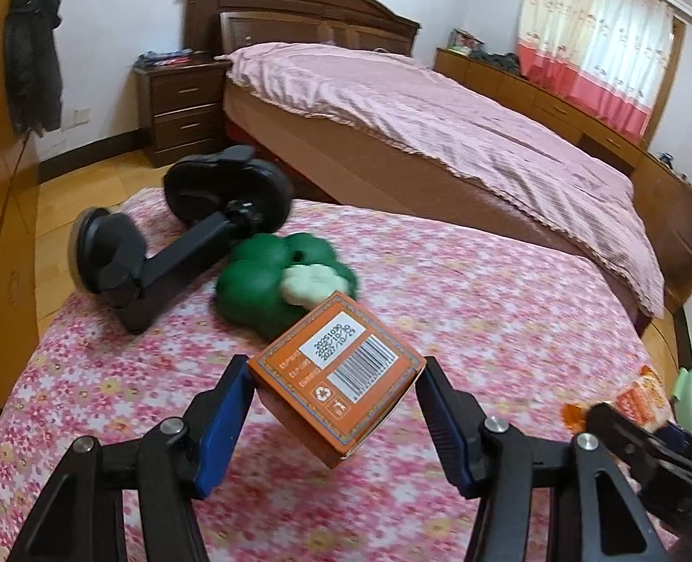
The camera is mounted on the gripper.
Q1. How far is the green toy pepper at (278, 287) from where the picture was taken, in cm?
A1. 19.0 cm

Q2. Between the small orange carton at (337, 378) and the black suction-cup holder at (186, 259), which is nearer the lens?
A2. the small orange carton

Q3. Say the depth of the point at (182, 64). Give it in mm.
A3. 1173 mm

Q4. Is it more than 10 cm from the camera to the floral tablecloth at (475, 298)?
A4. yes

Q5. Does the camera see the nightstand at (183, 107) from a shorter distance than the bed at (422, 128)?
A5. no

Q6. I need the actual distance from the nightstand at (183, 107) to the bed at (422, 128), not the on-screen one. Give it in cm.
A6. 115.3 cm

